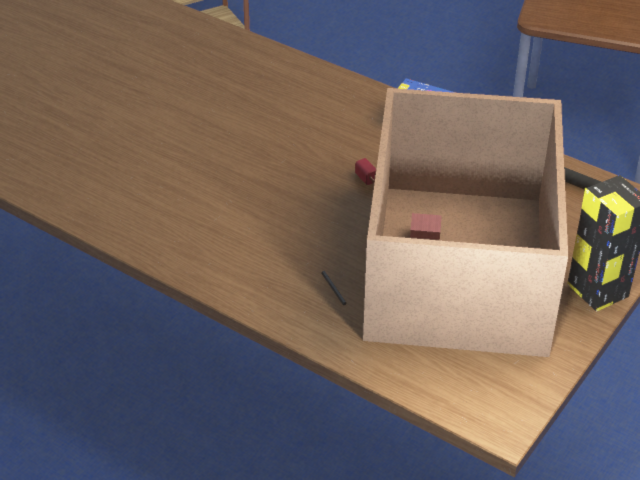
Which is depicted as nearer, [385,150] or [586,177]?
[385,150]

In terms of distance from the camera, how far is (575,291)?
82.96 inches

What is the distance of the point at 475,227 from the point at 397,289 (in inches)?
13.57

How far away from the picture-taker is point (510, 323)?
195.7cm

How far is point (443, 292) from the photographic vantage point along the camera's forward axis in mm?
1929

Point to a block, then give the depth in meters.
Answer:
[425, 226], 2.168 meters

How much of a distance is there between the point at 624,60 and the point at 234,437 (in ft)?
6.487

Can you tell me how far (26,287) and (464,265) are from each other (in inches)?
67.09

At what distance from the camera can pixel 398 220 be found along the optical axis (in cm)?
223.9

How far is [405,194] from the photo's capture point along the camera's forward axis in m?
2.294

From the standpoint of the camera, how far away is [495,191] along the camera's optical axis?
228.1cm

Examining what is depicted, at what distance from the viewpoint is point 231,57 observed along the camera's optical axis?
8.636 ft

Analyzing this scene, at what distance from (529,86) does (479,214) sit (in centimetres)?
179.6

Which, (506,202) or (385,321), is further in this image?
(506,202)

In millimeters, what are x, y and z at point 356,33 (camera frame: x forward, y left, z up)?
(4190, -123, 695)

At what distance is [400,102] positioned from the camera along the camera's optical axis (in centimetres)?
217.3

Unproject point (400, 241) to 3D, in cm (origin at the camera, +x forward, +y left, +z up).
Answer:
(187.3, -12.1, -0.2)

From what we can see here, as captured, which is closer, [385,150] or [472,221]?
[385,150]

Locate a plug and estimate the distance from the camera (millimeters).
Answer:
(365,171), 2301 millimeters
